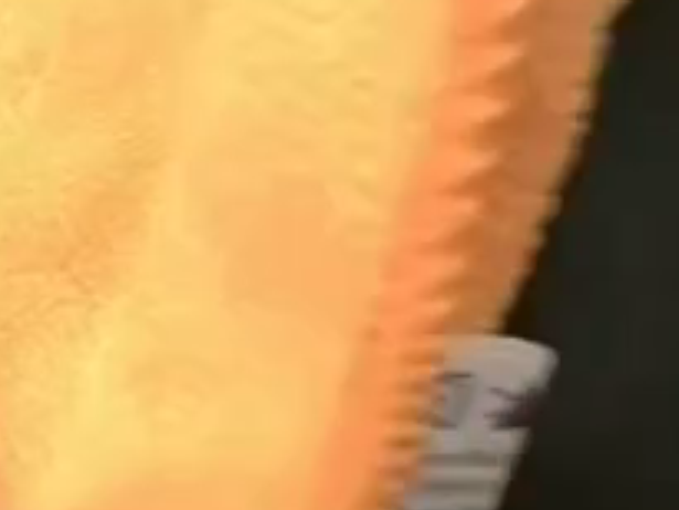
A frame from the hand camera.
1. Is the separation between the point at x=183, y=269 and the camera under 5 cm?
No
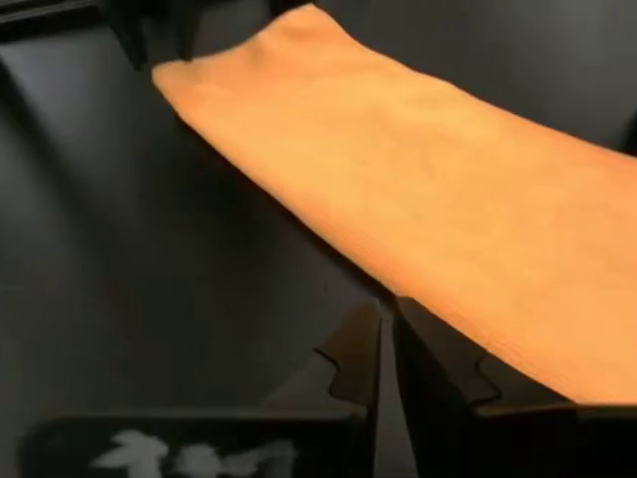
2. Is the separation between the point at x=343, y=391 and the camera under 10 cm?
Yes
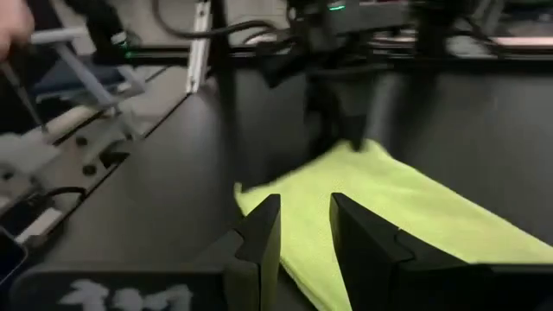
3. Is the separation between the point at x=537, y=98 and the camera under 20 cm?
No
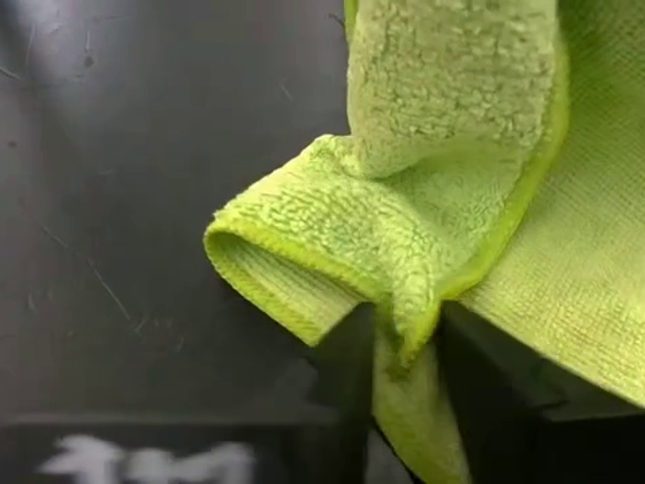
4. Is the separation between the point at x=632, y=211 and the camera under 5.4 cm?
No
